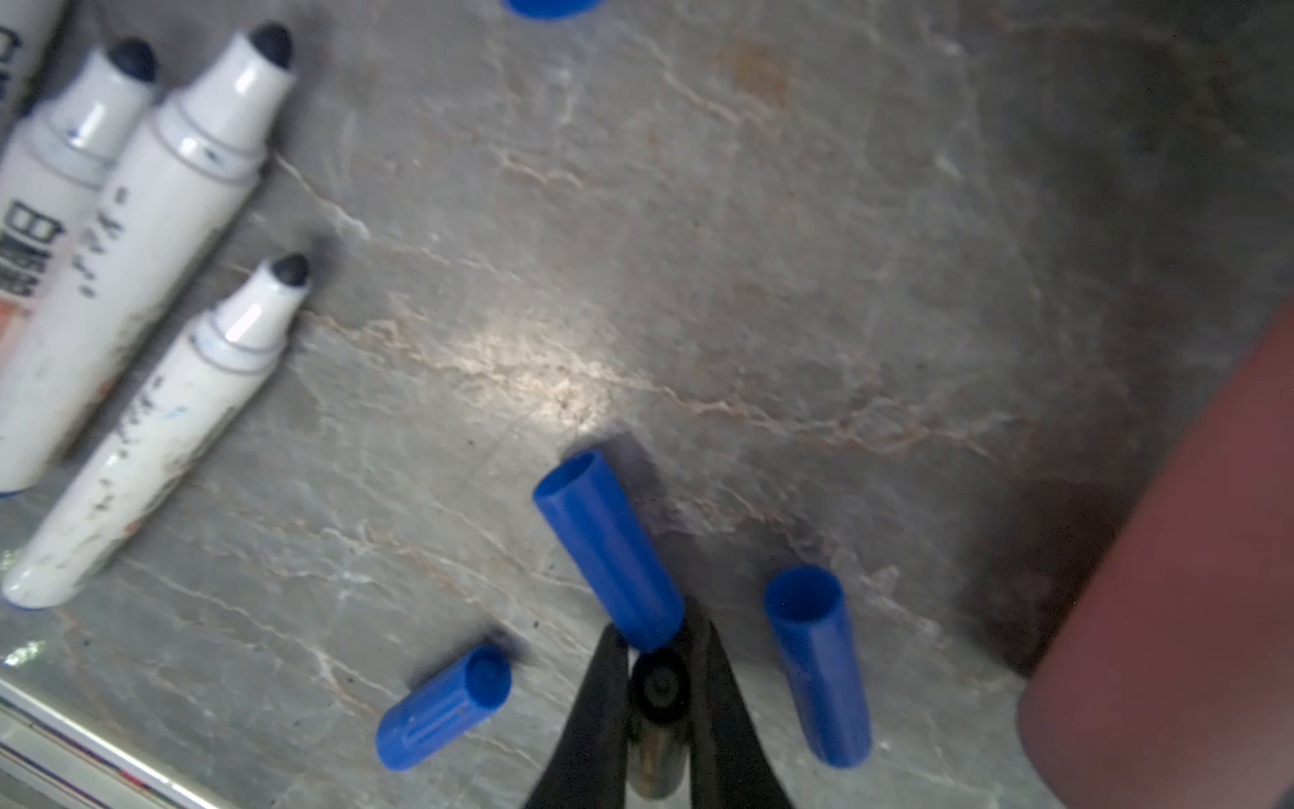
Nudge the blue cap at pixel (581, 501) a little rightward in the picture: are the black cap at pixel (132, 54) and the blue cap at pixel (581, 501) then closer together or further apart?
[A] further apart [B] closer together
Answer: A
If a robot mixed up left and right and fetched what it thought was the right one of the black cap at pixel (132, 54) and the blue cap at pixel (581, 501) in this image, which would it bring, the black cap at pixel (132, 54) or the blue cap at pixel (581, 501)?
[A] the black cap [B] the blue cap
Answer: A
